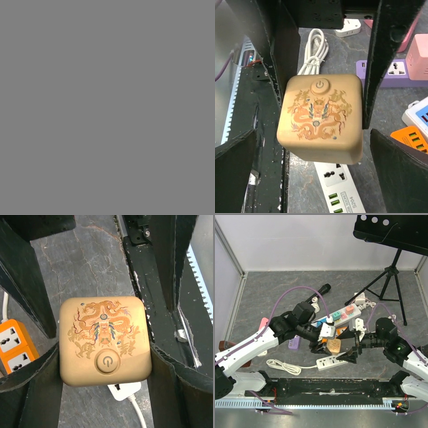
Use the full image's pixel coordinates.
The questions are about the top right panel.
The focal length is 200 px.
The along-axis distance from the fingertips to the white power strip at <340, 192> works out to 1 cm.
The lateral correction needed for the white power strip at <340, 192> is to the right.
